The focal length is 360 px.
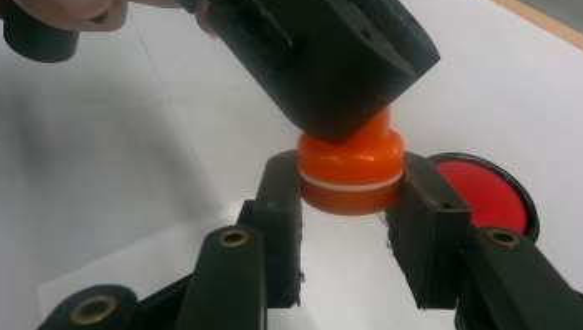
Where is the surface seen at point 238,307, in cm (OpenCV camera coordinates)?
(-0.7, 2.0, 5.2)

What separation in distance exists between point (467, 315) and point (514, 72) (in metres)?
0.301

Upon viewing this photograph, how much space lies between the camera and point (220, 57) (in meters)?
0.276

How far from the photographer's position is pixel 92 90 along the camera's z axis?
239mm

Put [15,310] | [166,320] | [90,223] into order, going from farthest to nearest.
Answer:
[90,223] → [15,310] → [166,320]

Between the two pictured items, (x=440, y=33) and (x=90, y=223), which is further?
(x=440, y=33)

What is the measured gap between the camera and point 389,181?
7.8 cm

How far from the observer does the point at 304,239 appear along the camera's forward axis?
17.6cm

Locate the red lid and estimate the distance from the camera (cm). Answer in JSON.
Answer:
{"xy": [480, 189], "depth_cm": 18.9}

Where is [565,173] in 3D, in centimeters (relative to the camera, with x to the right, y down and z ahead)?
(17.5, 0.5, 21.9)

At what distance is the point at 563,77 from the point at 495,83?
0.244ft

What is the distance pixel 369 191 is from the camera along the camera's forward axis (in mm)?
77

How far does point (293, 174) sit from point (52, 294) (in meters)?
0.127

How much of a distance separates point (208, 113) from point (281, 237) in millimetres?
176

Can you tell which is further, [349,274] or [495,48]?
[495,48]

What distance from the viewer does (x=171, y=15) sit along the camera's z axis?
312 mm

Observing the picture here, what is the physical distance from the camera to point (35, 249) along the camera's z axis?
16.5cm

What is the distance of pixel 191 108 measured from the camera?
9.26 inches
